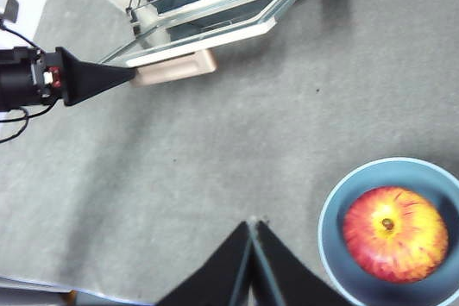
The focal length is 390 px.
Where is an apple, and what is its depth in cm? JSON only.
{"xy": [394, 235], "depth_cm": 28.6}
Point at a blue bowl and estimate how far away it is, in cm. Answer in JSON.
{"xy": [333, 209], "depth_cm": 34.1}
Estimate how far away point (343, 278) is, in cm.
31.4
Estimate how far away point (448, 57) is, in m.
0.375
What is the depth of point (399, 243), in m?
0.282
